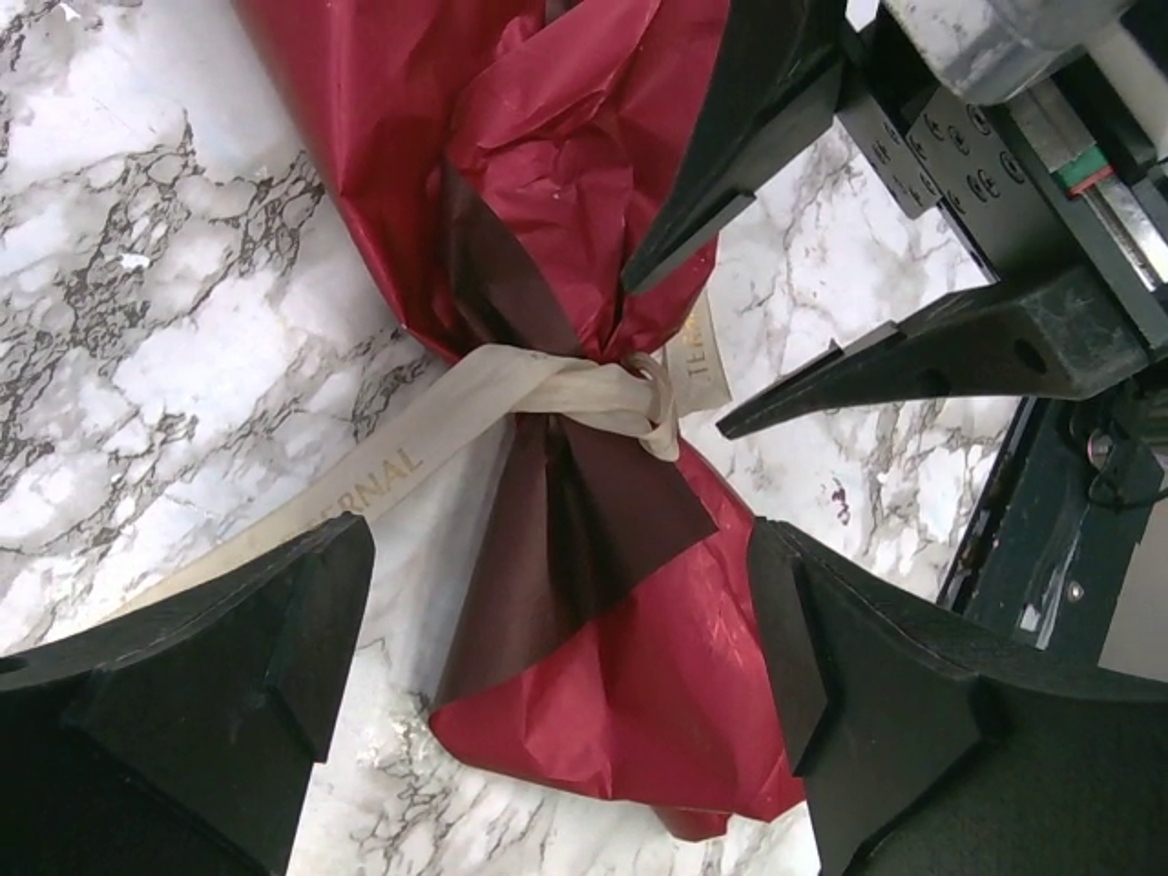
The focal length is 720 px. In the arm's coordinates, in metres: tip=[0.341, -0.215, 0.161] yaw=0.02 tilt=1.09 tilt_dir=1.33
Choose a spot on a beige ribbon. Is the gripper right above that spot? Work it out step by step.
Beige ribbon: at (500, 382)
Where the gripper would land: (413, 547)
Offset right in the image ~ 0.017 m
Offset up in the image ~ 0.056 m
Image right, in the arm's axes = (cos(yaw), sin(yaw)) = (cos(0.02), sin(0.02)) = (1.000, 0.020)
Image up, in the arm's axes = (-sin(yaw), cos(yaw)) = (-0.020, 1.000)
Move = offset right * image right + offset up * image up = 0.017 * (1.000, 0.020) + 0.056 * (-0.020, 1.000) = (0.016, 0.056) m
New position = tip + move = (0.341, -0.215) + (0.016, 0.056) = (0.357, -0.159) m
Length of the move = sqrt(0.016**2 + 0.056**2) = 0.058 m
Lined up (within 0.02 m)? 0.058 >= 0.02, so no
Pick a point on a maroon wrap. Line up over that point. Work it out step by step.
Maroon wrap: at (497, 141)
Where the gripper would land: (413, 547)
Offset right in the image ~ 0.013 m
Offset up in the image ~ 0.141 m
Image right, in the arm's axes = (cos(yaw), sin(yaw)) = (cos(0.02), sin(0.02)) = (1.000, 0.020)
Image up, in the arm's axes = (-sin(yaw), cos(yaw)) = (-0.020, 1.000)
Move = offset right * image right + offset up * image up = 0.013 * (1.000, 0.020) + 0.141 * (-0.020, 1.000) = (0.010, 0.141) m
New position = tip + move = (0.341, -0.215) + (0.010, 0.141) = (0.351, -0.074) m
Length of the move = sqrt(0.010**2 + 0.141**2) = 0.141 m
Already lined up (within 0.02 m)? 0.141 >= 0.02, so no
